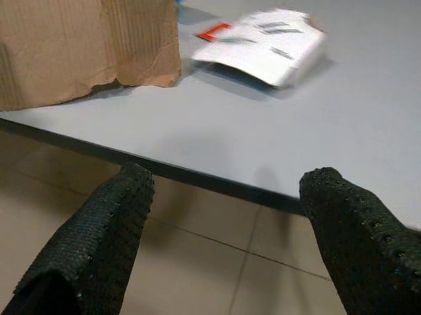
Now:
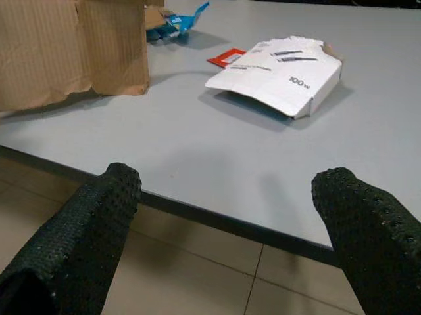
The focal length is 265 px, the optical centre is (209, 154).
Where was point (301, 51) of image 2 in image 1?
[286, 24]
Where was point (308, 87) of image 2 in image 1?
[293, 59]
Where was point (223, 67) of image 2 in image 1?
[211, 41]
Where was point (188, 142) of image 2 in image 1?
[177, 112]
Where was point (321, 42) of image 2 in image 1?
[306, 15]
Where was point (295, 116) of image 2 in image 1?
[280, 87]
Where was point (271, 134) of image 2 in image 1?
[256, 103]
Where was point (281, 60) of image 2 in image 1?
[266, 32]
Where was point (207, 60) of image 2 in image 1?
[196, 35]
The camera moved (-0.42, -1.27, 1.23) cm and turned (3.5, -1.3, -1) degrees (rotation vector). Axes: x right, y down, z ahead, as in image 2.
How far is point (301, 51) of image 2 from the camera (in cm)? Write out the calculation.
In image 1: (286, 24)
Lens distortion: small
Without the rotation = (286, 24) rotated by (-3.5, 1.3, 1) degrees = (292, 44)
Shift in x = 292 - 301 = -9 px, too small to triangulate
Depth ≈ 27.4 cm
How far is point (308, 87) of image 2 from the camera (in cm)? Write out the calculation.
In image 1: (293, 59)
Lens distortion: small
Without the rotation = (293, 59) rotated by (-3.5, 1.3, 1) degrees = (299, 78)
Shift in x = 299 - 308 = -9 px, too small to triangulate
Depth ≈ 23.9 cm
